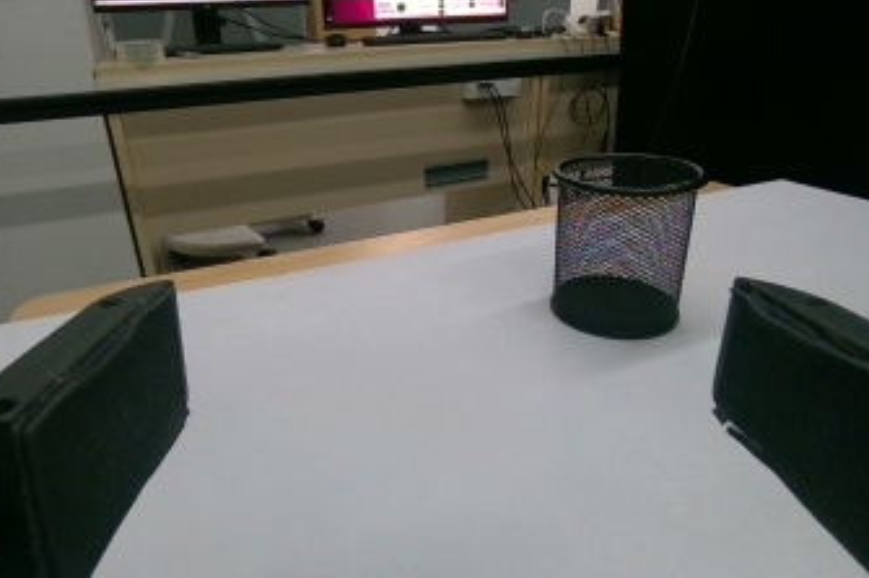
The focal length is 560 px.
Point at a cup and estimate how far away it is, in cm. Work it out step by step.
Position in the image: (626, 244)
Edge pixels: (557, 241), (686, 249)
Span in pixels = sqrt((686 - 557)^2 + (249 - 241)^2) = 129 px
Actual span: about 7.5 cm
Depth = focal length * actual span / span in pixels = 560 * 7.5 / 129 = 32.6 cm
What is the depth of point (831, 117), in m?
1.286
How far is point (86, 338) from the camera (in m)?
0.072
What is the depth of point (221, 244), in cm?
193.9
